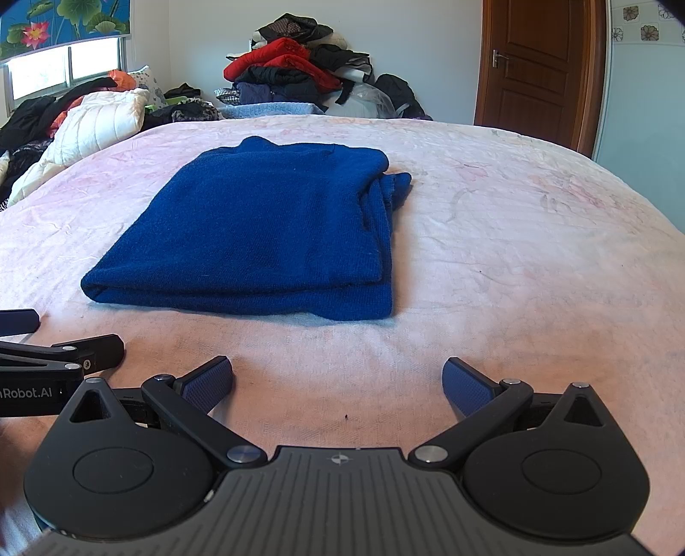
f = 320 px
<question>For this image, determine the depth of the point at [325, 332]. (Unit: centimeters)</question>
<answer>16.3 centimeters</answer>
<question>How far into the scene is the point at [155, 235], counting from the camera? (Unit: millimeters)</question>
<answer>203 millimeters</answer>
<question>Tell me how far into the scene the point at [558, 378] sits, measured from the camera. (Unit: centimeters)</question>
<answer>13.2 centimeters</answer>
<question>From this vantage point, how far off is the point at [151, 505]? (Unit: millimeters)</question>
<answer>37 millimeters</answer>
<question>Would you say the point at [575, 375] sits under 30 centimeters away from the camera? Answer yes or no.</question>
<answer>Yes</answer>
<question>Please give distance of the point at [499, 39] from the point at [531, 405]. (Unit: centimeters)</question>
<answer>243.5 centimeters</answer>
